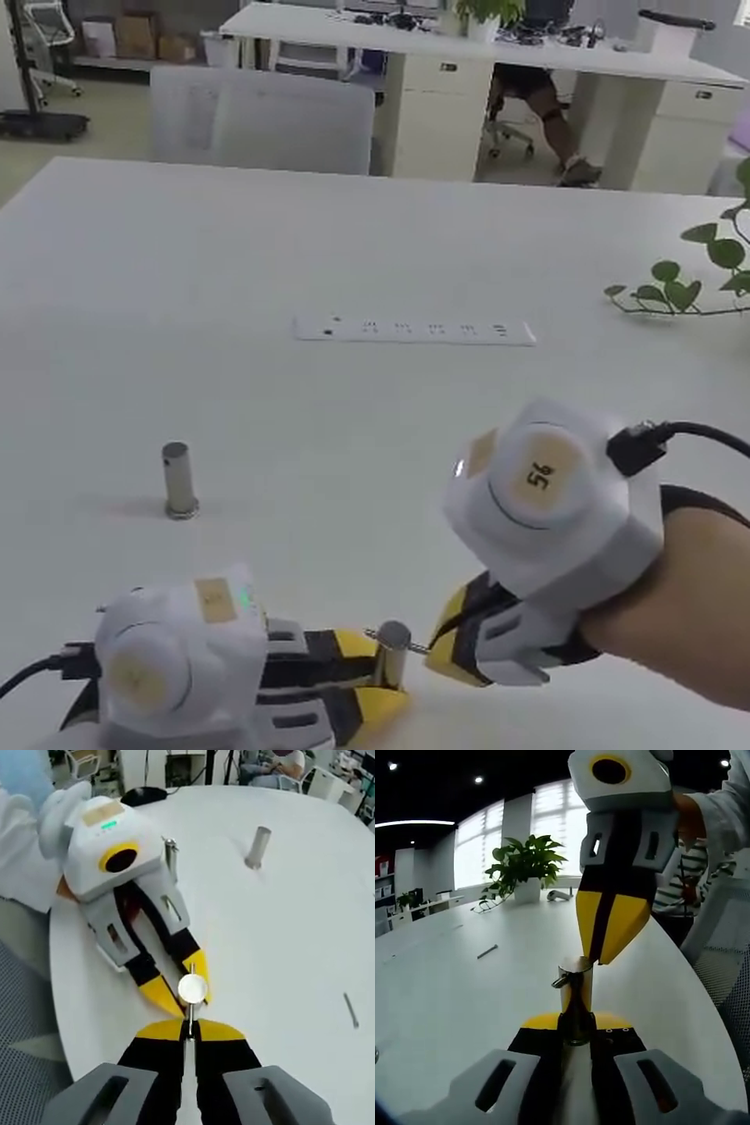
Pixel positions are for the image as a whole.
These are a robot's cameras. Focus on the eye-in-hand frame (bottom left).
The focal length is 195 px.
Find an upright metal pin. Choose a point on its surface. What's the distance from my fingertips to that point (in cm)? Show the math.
Where the fingertips would meet: at (190, 1023), depth ~ 12.5 cm
Upright metal pin: at (193, 988), depth ~ 12.1 cm
Forward = object depth - fingertip depth = 12.1 - 12.5 = -0.4 cm
Right of the fingertips ~ 0.1 cm
Down from the fingertips ~ -2.7 cm
Straight-line distance = sqrt(forward**2 + right**2 + down**2) = sqrt((-0.4)**2 + 0.1**2 + (-2.7)**2) = 2.7 cm
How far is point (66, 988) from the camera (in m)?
0.177
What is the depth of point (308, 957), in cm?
20.2
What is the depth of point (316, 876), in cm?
27.3
